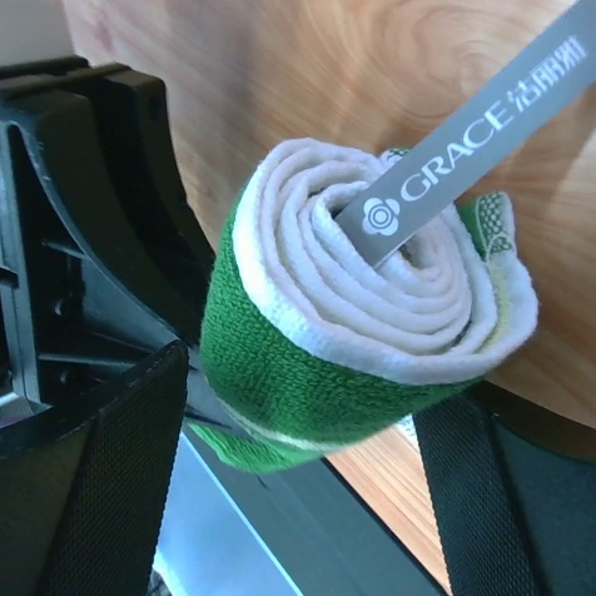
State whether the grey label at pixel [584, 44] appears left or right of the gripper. Right.
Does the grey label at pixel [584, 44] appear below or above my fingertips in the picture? Above.
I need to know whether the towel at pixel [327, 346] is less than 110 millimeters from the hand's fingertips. Yes.
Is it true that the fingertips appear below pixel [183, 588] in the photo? No.
